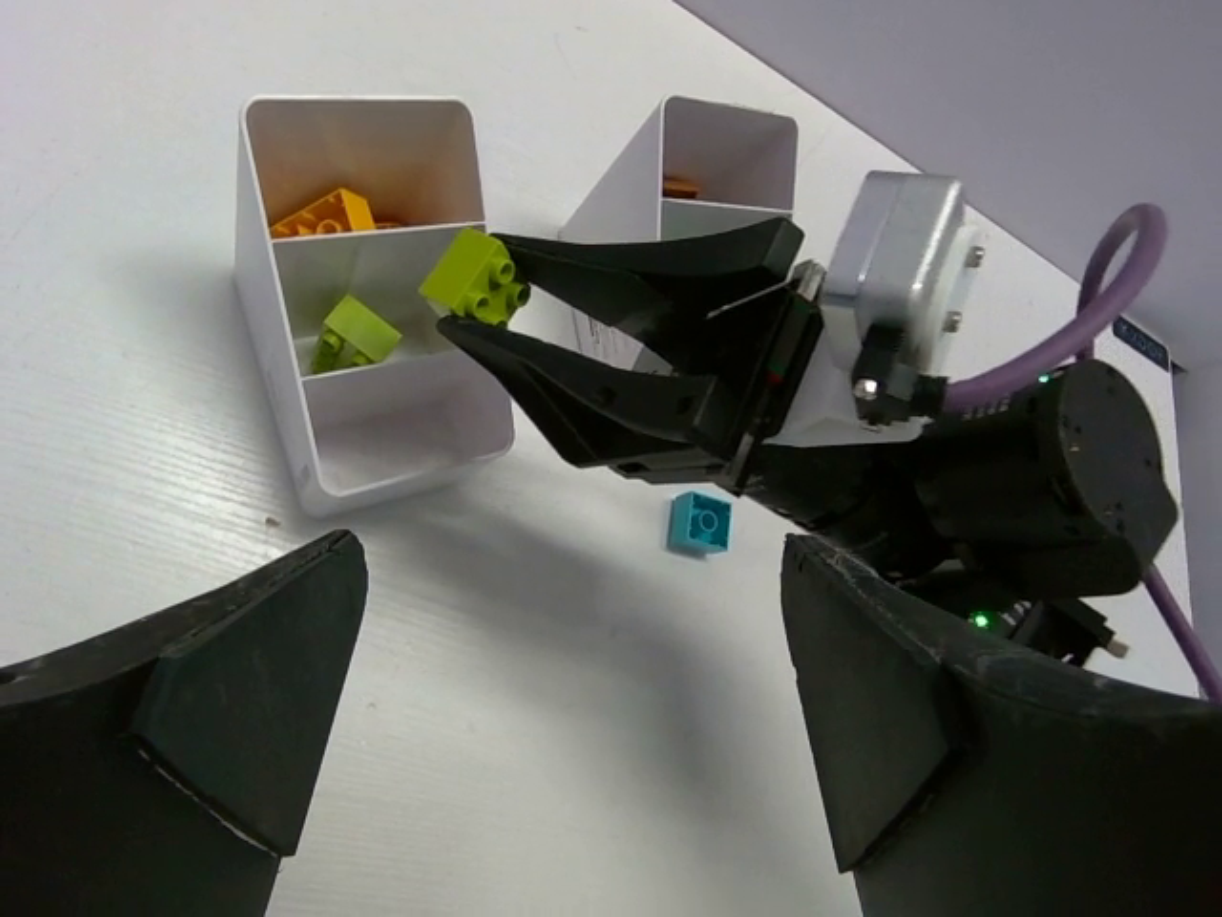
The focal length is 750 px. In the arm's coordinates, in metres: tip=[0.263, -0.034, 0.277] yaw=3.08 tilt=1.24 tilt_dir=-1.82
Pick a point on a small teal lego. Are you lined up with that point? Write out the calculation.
Small teal lego: at (697, 514)
Spot straight below the gripper: (325, 639)
Gap right in the image ≈ 0.212 m
Gap up in the image ≈ 0.085 m
Image right, in the arm's axes = (cos(yaw), sin(yaw)) = (cos(3.08), sin(3.08)) = (-0.998, 0.062)
Image up, in the arm's axes = (-sin(yaw), cos(yaw)) = (-0.062, -0.998)
Move = gap right × image right + gap up × image up = 0.212 × (-0.998, 0.062) + 0.085 × (-0.062, -0.998) = (-0.217, -0.072) m
Goal = tip + move = (0.263, -0.034) + (-0.217, -0.072) = (0.046, -0.106) m
Distance to move = √((-0.217)² + (-0.072)²) = 0.229 m
Lined up (within 0.02 m)? 0.229 ≥ 0.02, so no
